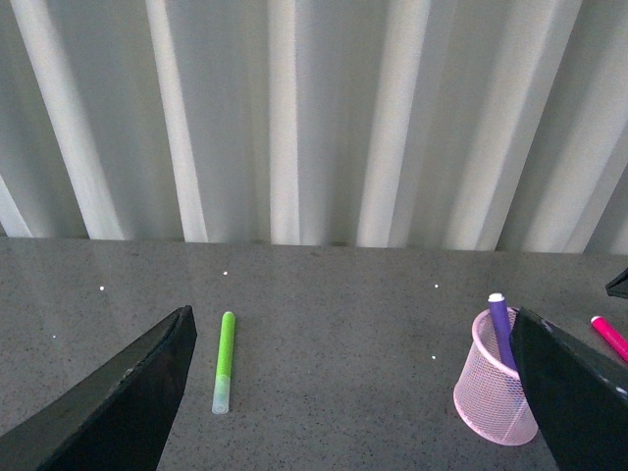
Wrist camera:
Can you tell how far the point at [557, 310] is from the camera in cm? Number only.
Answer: 54.9
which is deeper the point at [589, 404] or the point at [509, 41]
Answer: point at [509, 41]
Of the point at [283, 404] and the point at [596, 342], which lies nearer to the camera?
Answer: point at [283, 404]
